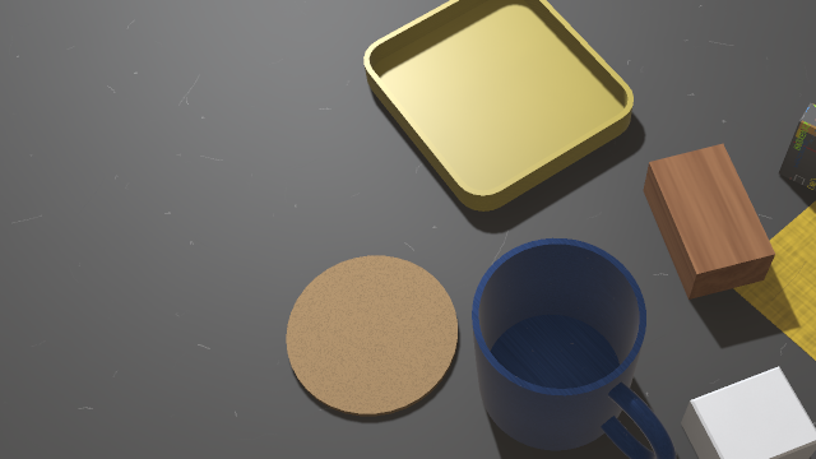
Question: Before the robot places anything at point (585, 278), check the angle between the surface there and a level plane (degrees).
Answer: Around 90°.

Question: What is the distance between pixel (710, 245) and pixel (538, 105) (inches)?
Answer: Around 6in.

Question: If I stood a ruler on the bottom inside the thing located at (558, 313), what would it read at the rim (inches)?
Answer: Around 3in.

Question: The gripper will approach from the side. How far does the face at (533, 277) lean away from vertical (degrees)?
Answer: Around 1°.

